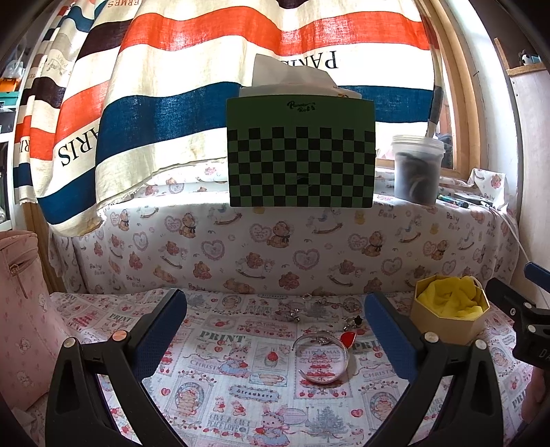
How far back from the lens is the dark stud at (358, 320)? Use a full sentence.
Seen from the camera, the dark stud at (358, 320) lies at a depth of 238 millimeters.
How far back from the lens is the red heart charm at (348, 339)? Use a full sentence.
Seen from the camera, the red heart charm at (348, 339) lies at a depth of 212 millimeters.
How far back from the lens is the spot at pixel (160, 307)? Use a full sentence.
Seen from the camera, the spot at pixel (160, 307) lies at a depth of 82 millimeters.
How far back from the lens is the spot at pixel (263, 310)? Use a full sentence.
Seen from the camera, the spot at pixel (263, 310) lies at a depth of 271 millimeters.
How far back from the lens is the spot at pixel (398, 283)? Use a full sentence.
Seen from the camera, the spot at pixel (398, 283) lies at a depth of 290 millimeters.
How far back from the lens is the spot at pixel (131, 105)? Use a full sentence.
Seen from the camera, the spot at pixel (131, 105) lies at a depth of 167 millimeters.
